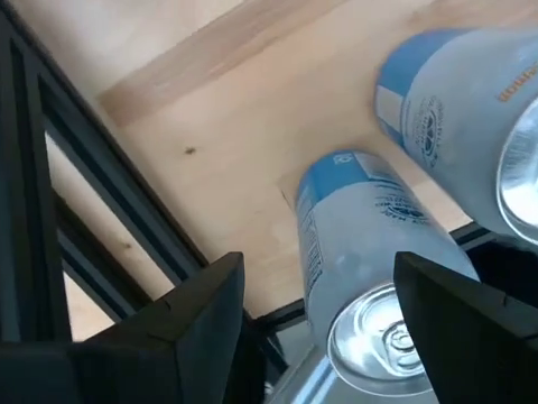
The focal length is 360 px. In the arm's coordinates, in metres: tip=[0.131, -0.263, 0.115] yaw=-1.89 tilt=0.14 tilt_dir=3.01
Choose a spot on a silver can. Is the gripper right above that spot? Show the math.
Silver can: at (365, 303)
Spot straight below the gripper: (295, 137)
Offset right in the picture ~ 0.018 m
Offset up in the picture ~ -0.018 m
Picture right, in the arm's axes = (cos(yaw), sin(yaw)) = (cos(-1.89), sin(-1.89)) = (-0.314, -0.949)
Picture up, in the arm's axes = (-sin(yaw), cos(yaw)) = (0.949, -0.314)
Move = offset right * picture right + offset up * picture up = 0.018 * (-0.314, -0.949) + (-0.018) * (0.949, -0.314) = (-0.023, -0.011) m
New position = tip + move = (0.131, -0.263) + (-0.023, -0.011) = (0.108, -0.274) m
Length of the move = sqrt((-0.023)**2 + (-0.011)**2) = 0.025 m
Lined up (within 0.02 m)? 0.025 >= 0.02, so no
